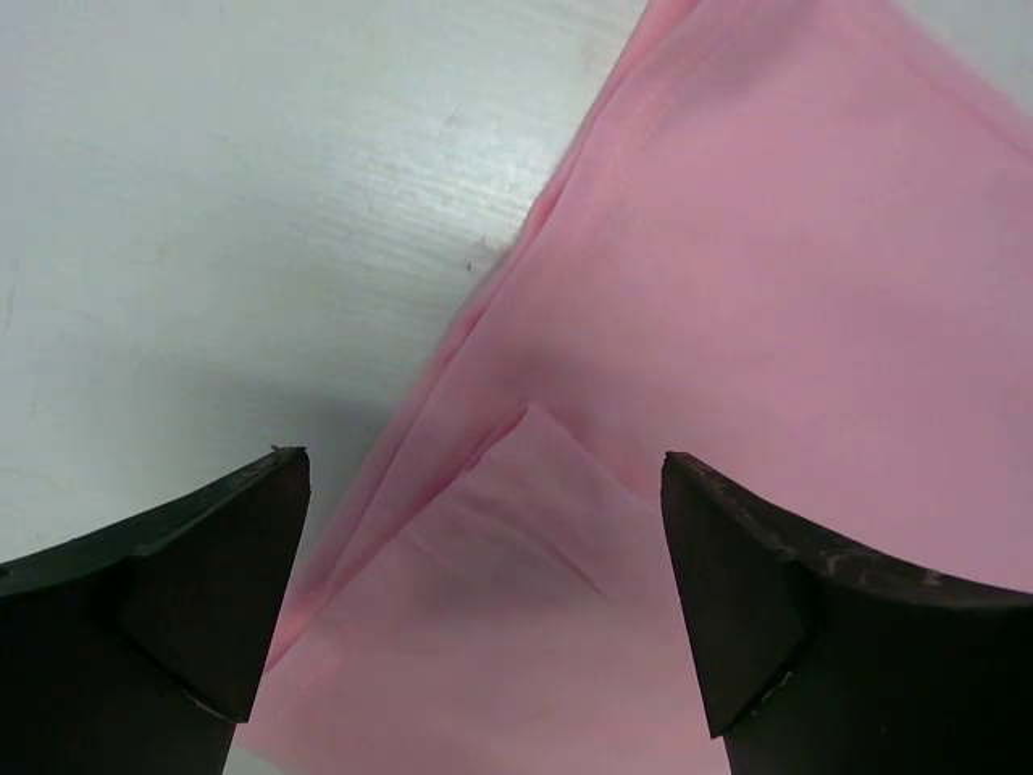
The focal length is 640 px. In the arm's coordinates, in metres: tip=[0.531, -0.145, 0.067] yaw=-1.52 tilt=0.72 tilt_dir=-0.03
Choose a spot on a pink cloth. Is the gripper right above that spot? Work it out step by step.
Pink cloth: at (765, 275)
Where the gripper would land: (477, 419)
Error right in the image ≈ 0.089 m
Error up in the image ≈ 0.046 m
Image right, in the arm's axes = (cos(yaw), sin(yaw)) = (cos(-1.52), sin(-1.52)) = (0.051, -0.999)
Image up, in the arm's axes = (-sin(yaw), cos(yaw)) = (0.999, 0.051)
Move = error right * image right + error up * image up = 0.089 * (0.051, -0.999) + 0.046 * (0.999, 0.051) = (0.050, -0.087) m
Target = tip + move = (0.531, -0.145) + (0.050, -0.087) = (0.581, -0.232) m
Distance to move = sqrt(0.050^2 + (-0.087)^2) = 0.100 m
Lined up (within 0.02 m)? 0.100 >= 0.02, so no
